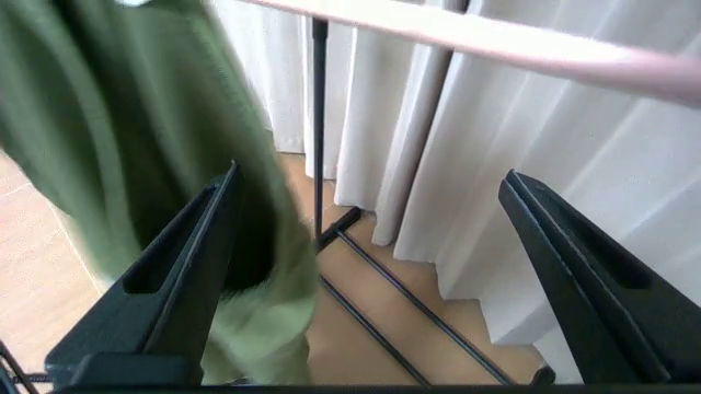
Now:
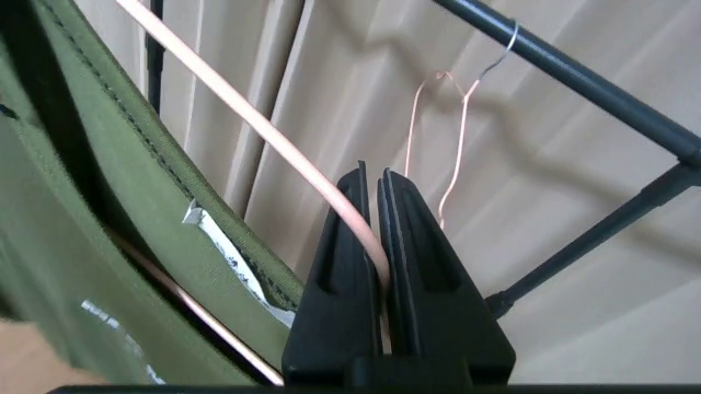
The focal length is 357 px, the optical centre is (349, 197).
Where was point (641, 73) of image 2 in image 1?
out of view
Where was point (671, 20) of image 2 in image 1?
out of view
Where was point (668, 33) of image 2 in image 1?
out of view
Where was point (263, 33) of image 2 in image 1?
out of view
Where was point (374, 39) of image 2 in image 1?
out of view
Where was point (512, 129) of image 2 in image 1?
out of view
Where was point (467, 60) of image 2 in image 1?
out of view
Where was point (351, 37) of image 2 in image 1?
out of view
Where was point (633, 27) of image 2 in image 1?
out of view
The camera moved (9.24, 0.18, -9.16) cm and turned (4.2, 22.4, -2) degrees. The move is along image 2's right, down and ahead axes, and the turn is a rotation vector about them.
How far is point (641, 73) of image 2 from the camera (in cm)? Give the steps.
In image 1: out of view, so can't triangulate
Depth by eye ≈ 46.1 cm
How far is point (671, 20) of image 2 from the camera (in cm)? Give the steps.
In image 1: out of view, so can't triangulate
Depth by eye ≈ 42.2 cm
